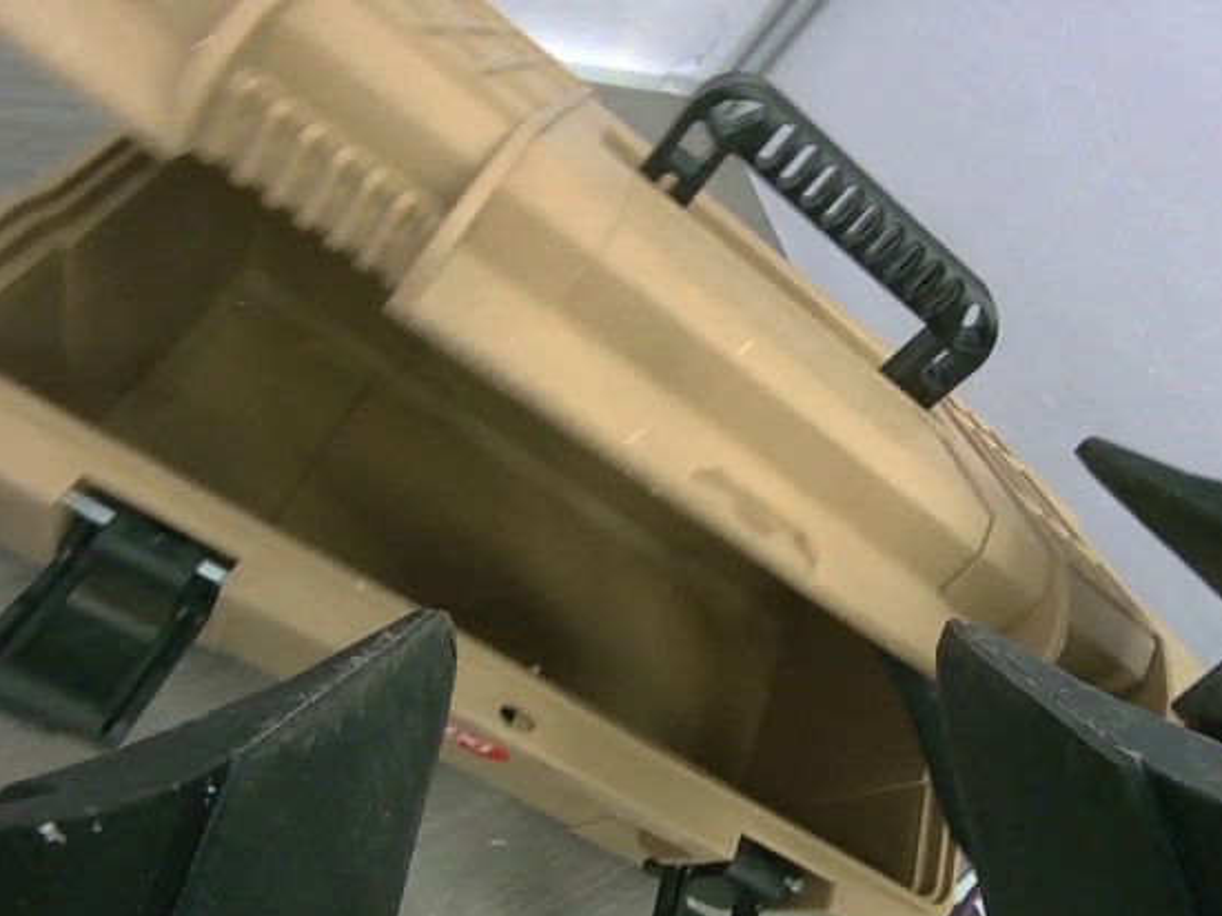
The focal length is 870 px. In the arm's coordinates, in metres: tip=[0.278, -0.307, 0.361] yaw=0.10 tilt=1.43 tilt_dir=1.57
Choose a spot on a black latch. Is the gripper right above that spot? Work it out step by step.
Black latch: pixel (100, 626)
Going straight down, the gripper lands at: (270, 870)
Offset right in the picture: about -0.089 m
Offset up in the picture: about 0.042 m
Picture right, in the arm's axes = (cos(yaw), sin(yaw)) = (cos(0.10), sin(0.10)) = (0.995, 0.100)
Picture up, in the arm's axes = (-sin(yaw), cos(yaw)) = (-0.100, 0.995)
Move = offset right * picture right + offset up * picture up = -0.089 * (0.995, 0.100) + 0.042 * (-0.100, 0.995) = (-0.093, 0.033) m
New position = tip + move = (0.278, -0.307) + (-0.093, 0.033) = (0.185, -0.274) m
Length of the move = sqrt((-0.093)^2 + 0.033^2) = 0.099 m
Lined up (within 0.02 m)? 0.099 >= 0.02, so no
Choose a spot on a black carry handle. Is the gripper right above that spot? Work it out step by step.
Black carry handle: pixel (752, 123)
Going straight down, the gripper lands at: (270, 870)
Offset right in the picture: about 0.036 m
Offset up in the picture: about 0.195 m
Picture right, in the arm's axes = (cos(yaw), sin(yaw)) = (cos(0.10), sin(0.10)) = (0.995, 0.100)
Picture up, in the arm's axes = (-sin(yaw), cos(yaw)) = (-0.100, 0.995)
Move = offset right * picture right + offset up * picture up = 0.036 * (0.995, 0.100) + 0.195 * (-0.100, 0.995) = (0.016, 0.198) m
New position = tip + move = (0.278, -0.307) + (0.016, 0.198) = (0.294, -0.109) m
Length of the move = sqrt(0.016^2 + 0.198^2) = 0.199 m
Lined up (within 0.02 m)? 0.199 >= 0.02, so no
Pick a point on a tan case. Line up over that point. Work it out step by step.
Tan case: pixel (418, 438)
Going straight down, the gripper lands at: (270, 870)
Offset right in the picture: about 0.023 m
Offset up in the picture: about 0.245 m
Picture right, in the arm's axes = (cos(yaw), sin(yaw)) = (cos(0.10), sin(0.10)) = (0.995, 0.100)
Picture up, in the arm's axes = (-sin(yaw), cos(yaw)) = (-0.100, 0.995)
Move = offset right * picture right + offset up * picture up = 0.023 * (0.995, 0.100) + 0.245 * (-0.100, 0.995) = (-0.002, 0.246) m
New position = tip + move = (0.278, -0.307) + (-0.002, 0.246) = (0.276, -0.061) m
Length of the move = sqrt((-0.002)^2 + 0.246^2) = 0.246 m
Lined up already (within 0.02 m)? 0.246 >= 0.02, so no
